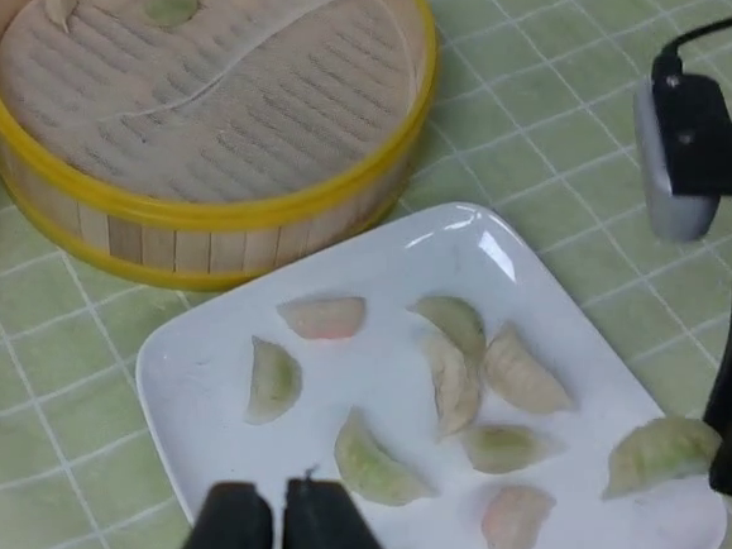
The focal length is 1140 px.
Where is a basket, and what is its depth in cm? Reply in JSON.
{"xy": [175, 243], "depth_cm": 58.6}
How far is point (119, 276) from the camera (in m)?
0.623
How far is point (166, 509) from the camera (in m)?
0.556
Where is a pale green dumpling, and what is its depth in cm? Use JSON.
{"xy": [377, 477], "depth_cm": 55.4}
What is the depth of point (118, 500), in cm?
55.7
